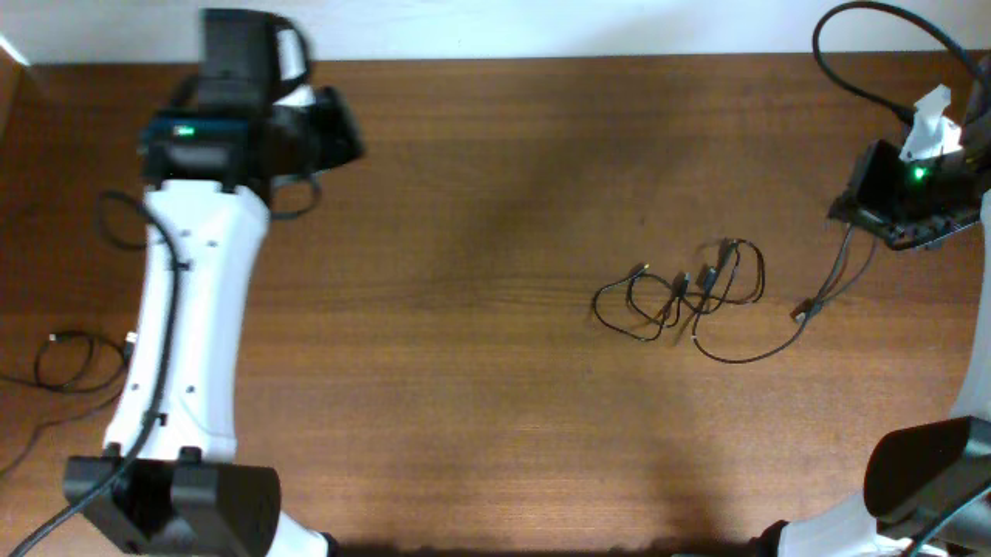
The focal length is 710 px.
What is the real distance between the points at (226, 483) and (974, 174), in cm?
56.1
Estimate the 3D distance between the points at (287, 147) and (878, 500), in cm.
49.2
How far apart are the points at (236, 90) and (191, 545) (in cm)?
31.7
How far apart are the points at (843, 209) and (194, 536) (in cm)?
60.0
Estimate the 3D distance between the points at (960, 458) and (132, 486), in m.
0.511
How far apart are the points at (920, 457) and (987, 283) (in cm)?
13.2
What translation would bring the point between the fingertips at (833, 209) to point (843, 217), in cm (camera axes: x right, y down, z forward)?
-0.9, 1.1, -3.8
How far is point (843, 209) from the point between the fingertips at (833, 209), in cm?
9.4
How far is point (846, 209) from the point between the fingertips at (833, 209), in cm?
9.7
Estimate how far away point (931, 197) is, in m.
0.592
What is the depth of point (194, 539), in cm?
45.6
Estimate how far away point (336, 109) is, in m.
0.634
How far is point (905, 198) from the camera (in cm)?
61.8
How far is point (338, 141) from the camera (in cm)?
64.1
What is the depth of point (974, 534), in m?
0.458
